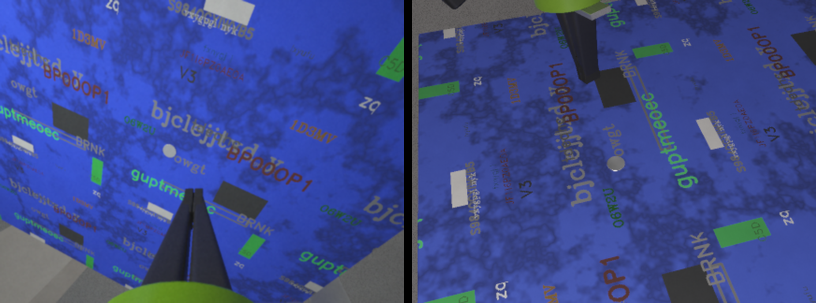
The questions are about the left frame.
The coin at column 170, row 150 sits 0.24 metres from the camera.
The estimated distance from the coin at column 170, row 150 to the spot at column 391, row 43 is 0.26 metres.
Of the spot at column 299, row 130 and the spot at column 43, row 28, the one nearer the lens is the spot at column 299, row 130.
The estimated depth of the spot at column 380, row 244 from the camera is 0.22 metres.
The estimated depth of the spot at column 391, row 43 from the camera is 0.15 metres.
